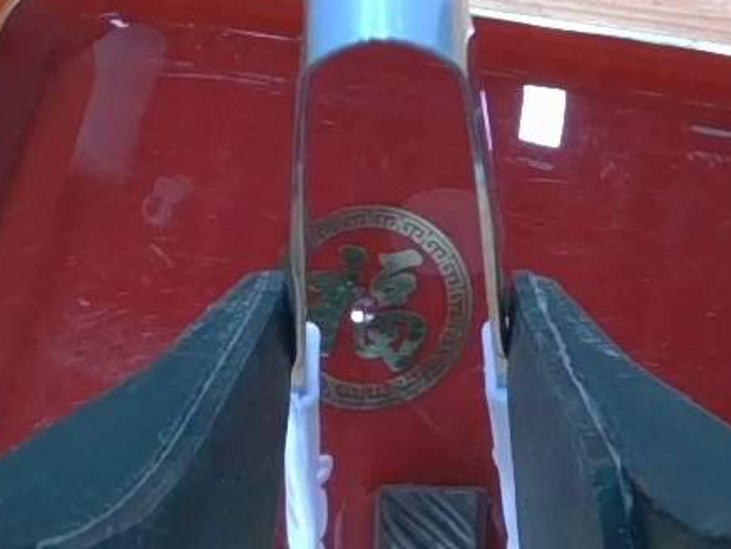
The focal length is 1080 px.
Operator: What is the distance between the camera and the point at (393,409)? Roughly is fine. Use a full sentence.
Robot: The range from the camera to the point at (393,409) is 11 inches.
Operator: quick check: the point at (603,487) or the point at (332,278) closer to cam? Use a full sentence.
Robot: Comparing the point at (603,487) with the point at (332,278), the nearer to the camera is the point at (603,487).
Operator: checking depth order, the point at (363,415) or the point at (261,338) nearer the camera? Use a full sentence.
Robot: Of the point at (363,415) and the point at (261,338), the shallower in depth is the point at (261,338).
Operator: Measure the straight-line distance from the point at (701,89) to the point at (332,278). Roughly is fine. Use a full sentence.
Robot: The point at (701,89) and the point at (332,278) are 4 inches apart.
